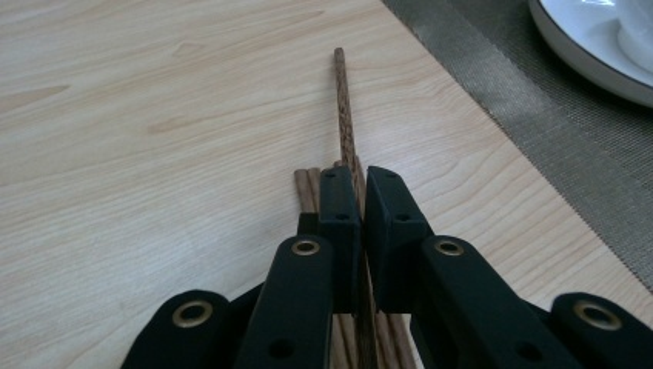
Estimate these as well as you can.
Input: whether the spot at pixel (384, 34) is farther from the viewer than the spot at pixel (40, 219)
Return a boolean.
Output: true
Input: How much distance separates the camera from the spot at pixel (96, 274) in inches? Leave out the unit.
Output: 5.9
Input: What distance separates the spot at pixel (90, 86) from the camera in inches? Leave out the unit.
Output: 7.9
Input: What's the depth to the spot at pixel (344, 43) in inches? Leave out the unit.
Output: 9.3
